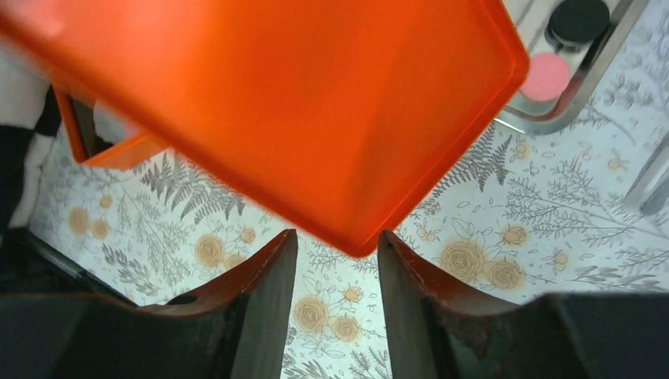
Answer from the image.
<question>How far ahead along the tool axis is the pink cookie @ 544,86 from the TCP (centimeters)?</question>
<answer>19.8 cm.</answer>
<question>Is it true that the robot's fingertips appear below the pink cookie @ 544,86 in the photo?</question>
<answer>Yes.</answer>
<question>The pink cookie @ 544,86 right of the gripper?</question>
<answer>Yes.</answer>
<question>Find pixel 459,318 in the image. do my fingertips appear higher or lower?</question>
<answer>Higher.</answer>
